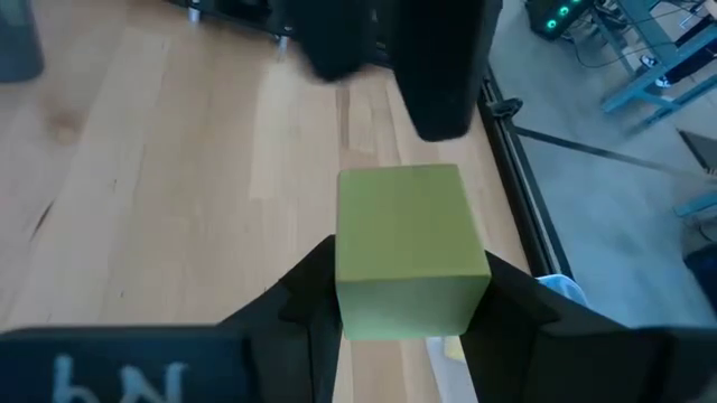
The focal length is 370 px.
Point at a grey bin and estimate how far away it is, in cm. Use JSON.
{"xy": [20, 49], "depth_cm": 29.1}
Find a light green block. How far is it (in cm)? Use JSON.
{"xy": [411, 263], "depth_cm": 7.2}
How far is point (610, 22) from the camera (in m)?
2.732
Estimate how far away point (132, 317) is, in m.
0.255
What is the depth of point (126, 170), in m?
0.303
